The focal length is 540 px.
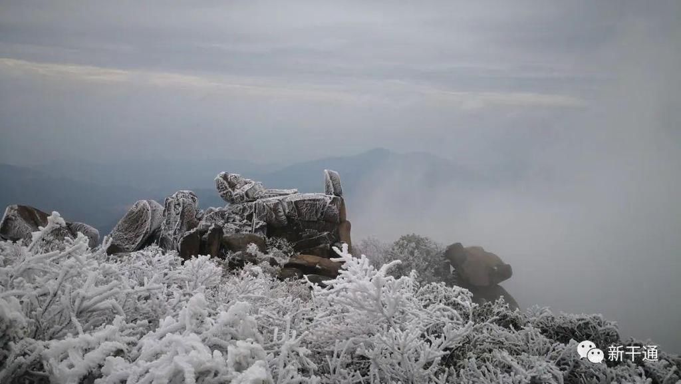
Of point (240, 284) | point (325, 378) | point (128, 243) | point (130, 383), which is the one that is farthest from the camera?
point (128, 243)

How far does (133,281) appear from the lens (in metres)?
2.56

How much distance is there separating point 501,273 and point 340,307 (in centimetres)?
1115

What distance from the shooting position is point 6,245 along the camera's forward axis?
2.59m

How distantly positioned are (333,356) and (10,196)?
14696 mm

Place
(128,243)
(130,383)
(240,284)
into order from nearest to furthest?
(130,383) → (240,284) → (128,243)

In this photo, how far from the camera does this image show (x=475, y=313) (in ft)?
12.6

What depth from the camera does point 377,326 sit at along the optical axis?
97.3 inches

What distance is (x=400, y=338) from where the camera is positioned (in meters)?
2.30

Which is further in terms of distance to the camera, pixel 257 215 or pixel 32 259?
pixel 257 215

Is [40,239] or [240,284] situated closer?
[40,239]

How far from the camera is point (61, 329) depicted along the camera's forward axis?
1841mm

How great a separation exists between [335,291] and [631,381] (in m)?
1.59

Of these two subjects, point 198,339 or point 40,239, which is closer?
point 198,339

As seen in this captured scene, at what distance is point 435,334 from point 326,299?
65cm

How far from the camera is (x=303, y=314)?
309cm

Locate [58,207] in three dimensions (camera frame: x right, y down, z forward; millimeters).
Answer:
(-9275, 504, 17719)

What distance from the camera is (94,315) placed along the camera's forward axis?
203 cm

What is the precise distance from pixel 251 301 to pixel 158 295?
663mm

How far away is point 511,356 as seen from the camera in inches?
111

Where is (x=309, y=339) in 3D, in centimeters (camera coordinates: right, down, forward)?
(-15, 71, 258)

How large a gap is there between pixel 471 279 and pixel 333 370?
11042 millimetres

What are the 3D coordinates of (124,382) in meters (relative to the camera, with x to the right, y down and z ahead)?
(-0.67, 0.59, 1.68)
